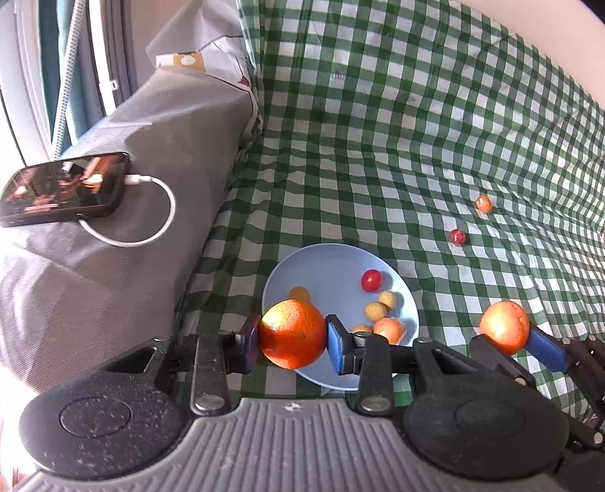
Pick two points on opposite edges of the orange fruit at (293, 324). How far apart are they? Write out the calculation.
True size ≈ 3.3 cm
Edges: (293, 299), (293, 368)
Size in the image = 368 - 299 = 69 px
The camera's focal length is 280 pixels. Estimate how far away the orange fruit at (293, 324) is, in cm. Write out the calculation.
Depth = focal length × true size / size in the image = 280 × 3.3 / 69 = 13.4 cm
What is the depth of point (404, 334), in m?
0.31
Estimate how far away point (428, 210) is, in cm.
48.9
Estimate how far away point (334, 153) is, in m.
0.57
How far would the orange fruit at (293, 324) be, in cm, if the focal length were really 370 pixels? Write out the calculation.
Depth = focal length × true size / size in the image = 370 × 3.3 / 69 = 17.7 cm
